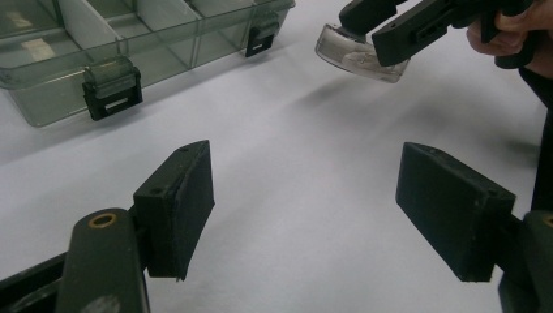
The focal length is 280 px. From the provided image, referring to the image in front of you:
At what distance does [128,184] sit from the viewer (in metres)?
0.14

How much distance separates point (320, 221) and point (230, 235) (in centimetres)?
5.6

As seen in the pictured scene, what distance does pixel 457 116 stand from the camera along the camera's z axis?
0.29 metres

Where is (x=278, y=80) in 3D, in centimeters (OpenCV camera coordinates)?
(0.2, -6.1, 22.5)

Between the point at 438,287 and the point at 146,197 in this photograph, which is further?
the point at 438,287

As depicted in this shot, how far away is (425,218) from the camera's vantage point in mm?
91

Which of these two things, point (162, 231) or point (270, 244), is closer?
point (162, 231)

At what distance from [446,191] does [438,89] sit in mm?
276

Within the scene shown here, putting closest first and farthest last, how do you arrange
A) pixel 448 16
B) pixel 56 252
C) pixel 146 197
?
1. pixel 146 197
2. pixel 56 252
3. pixel 448 16

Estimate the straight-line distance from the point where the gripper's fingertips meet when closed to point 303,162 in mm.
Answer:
79

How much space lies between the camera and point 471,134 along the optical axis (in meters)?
0.29

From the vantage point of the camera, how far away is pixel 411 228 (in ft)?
0.64

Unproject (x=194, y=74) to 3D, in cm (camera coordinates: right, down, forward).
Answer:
(-5.7, -5.7, 19.6)

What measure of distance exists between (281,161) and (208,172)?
0.09 m

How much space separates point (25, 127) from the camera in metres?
0.14

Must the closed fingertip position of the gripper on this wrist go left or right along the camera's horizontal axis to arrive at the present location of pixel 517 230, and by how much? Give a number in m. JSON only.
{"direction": "right", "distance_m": 0.049}

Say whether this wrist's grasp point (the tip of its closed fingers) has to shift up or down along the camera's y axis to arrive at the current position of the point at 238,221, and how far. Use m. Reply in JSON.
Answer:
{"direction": "down", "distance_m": 0.033}

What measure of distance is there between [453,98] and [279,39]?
0.20 m

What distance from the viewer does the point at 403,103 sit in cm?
27.1

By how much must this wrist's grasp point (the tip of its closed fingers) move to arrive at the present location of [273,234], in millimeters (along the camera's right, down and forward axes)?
(-12, 41, 45)

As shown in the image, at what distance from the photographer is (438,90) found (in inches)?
12.18

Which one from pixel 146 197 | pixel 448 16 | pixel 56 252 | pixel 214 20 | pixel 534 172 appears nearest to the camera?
pixel 146 197

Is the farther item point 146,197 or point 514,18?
point 514,18

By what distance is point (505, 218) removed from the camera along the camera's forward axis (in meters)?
0.07

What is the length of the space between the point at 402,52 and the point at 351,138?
7.6 centimetres

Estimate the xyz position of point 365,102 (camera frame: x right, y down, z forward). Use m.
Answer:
(0.079, -0.048, 0.251)

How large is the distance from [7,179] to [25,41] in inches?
3.52
